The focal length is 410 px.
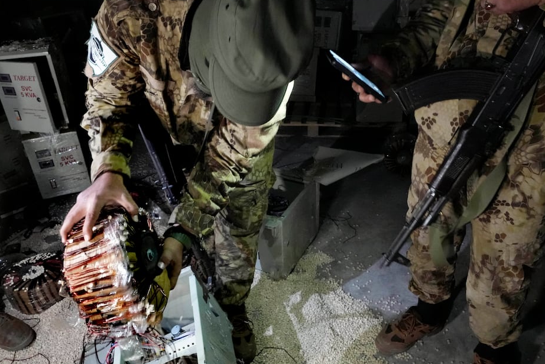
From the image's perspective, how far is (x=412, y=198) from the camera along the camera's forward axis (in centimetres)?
185

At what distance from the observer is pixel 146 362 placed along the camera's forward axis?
5.50 ft

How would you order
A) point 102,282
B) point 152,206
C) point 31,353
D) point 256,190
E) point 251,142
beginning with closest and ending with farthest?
point 102,282, point 251,142, point 256,190, point 31,353, point 152,206

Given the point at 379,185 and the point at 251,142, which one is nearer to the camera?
the point at 251,142

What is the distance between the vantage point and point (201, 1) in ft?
4.54

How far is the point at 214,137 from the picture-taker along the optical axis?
1588 millimetres

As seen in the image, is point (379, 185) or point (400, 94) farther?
point (379, 185)

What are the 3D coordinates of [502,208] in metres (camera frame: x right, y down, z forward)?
(0.86, 0.10, 1.56)

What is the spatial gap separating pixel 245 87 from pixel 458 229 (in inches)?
49.8

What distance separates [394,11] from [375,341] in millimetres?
2856

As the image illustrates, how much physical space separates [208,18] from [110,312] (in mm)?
908

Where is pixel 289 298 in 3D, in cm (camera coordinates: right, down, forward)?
(10, 69, 247)

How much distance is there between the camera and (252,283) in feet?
7.58

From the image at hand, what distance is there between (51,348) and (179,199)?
3.69 ft

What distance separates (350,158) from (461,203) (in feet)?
5.33

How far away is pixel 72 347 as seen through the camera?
7.52 ft

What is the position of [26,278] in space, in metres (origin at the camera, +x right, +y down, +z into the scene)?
(-1.52, 0.59, 2.56)

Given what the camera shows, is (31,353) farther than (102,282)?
Yes

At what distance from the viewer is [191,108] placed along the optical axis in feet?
5.38

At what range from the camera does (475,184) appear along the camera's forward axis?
159 cm

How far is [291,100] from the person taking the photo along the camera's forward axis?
4280 mm

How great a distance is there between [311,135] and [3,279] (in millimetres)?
2846

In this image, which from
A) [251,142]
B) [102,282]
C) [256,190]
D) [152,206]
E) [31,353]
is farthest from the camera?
[152,206]
